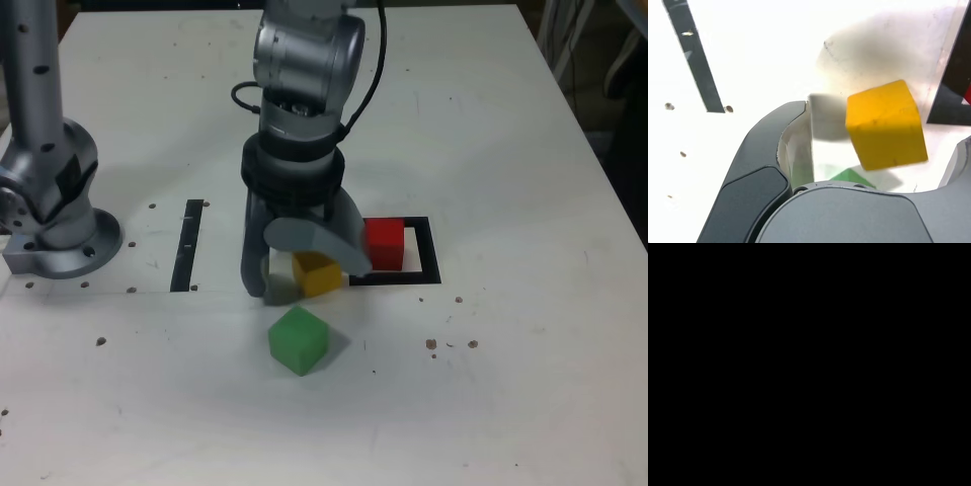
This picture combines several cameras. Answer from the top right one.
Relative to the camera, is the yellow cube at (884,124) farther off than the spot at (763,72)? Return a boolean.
False

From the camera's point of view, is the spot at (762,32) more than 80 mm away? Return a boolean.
True

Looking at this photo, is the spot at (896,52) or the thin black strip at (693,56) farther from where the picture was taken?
thin black strip at (693,56)

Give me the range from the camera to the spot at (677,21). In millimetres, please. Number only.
140

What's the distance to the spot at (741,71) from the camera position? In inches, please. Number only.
6.0

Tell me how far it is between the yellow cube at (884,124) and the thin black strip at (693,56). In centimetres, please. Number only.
14.9

